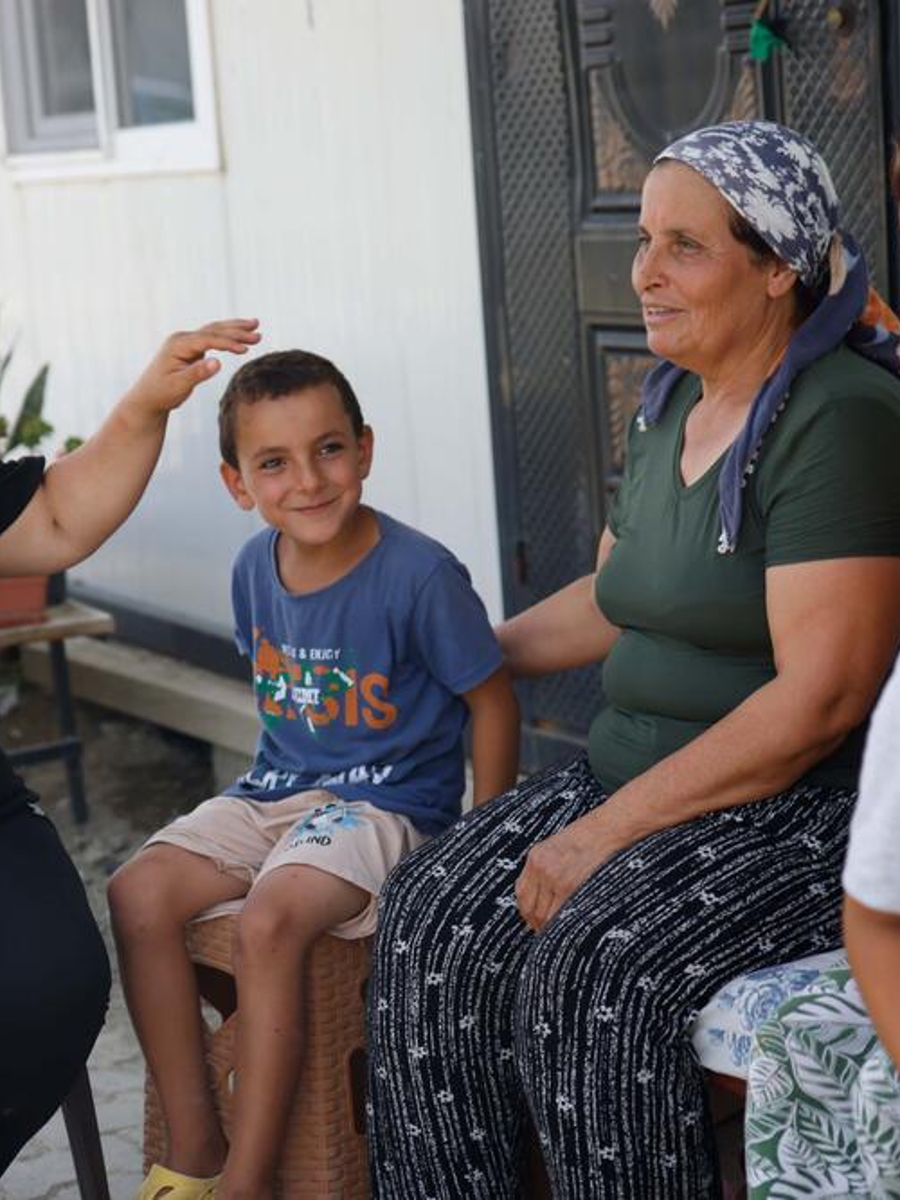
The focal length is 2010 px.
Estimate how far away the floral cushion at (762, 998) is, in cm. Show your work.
Opposite edges: (837, 949), (717, 1074)
True span ≈ 20.2 cm
Span in the image = √((837 − 717)² + (1074 − 949)²) = 173 px
Distance from the camera = focal length × true span / span in the image = 2010 × 20.2 / 173 = 234.7 cm
